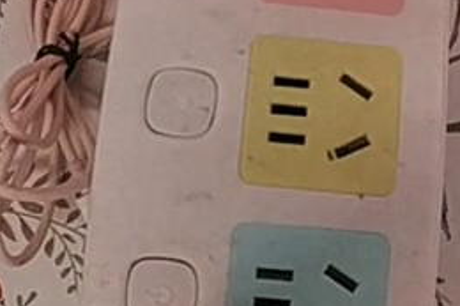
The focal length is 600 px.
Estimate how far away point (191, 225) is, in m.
0.13
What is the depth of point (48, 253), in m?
0.16
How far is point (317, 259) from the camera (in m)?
0.13
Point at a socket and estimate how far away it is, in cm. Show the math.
Location: (324, 98)
Opposite edges: (247, 109), (400, 124)
Size in pixels = √((400 − 247)² + (124 − 109)²) = 154 px
Actual size ≈ 3.3 cm
Depth = focal length × actual size ÷ size in pixels = 600 × 3.3 ÷ 154 = 12.9 cm
